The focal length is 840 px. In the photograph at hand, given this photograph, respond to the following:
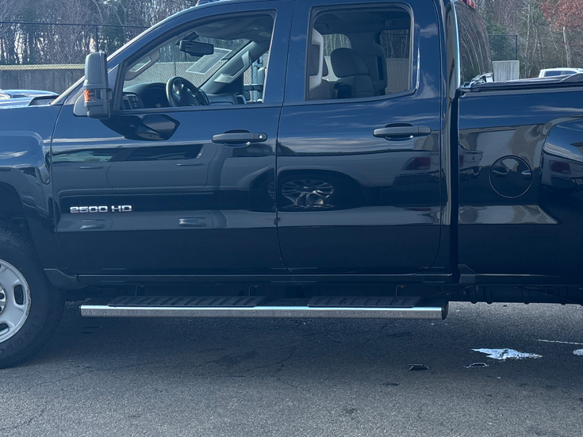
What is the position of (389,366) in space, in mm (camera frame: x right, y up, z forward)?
(592, -887, 5102)

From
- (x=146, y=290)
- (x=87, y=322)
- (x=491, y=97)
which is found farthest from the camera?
(x=87, y=322)

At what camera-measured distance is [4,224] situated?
5324mm

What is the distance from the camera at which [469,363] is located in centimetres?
506

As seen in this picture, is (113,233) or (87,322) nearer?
(113,233)

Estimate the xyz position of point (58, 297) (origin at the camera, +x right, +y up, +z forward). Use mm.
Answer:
(-1370, -462, 5279)

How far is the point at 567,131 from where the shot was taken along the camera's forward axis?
415cm

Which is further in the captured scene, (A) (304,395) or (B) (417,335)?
(B) (417,335)

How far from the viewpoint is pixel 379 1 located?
4603 mm

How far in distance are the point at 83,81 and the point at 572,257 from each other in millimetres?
2871

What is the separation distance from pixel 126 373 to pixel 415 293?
1.78 meters

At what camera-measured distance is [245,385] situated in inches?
191

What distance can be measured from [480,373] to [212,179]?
6.21ft

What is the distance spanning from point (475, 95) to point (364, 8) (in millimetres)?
836

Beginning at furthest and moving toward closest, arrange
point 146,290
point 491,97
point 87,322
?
point 87,322 → point 146,290 → point 491,97

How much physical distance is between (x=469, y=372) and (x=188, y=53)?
98.0 inches

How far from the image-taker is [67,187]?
4.97 meters

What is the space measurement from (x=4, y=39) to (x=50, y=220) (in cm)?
2667

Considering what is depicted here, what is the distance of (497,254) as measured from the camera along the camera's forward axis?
4408 millimetres

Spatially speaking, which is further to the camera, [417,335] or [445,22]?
[417,335]

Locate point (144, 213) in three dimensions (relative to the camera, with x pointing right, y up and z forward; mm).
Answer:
(-810, 33, 4873)

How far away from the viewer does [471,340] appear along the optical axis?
5.50 meters

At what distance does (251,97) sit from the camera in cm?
478
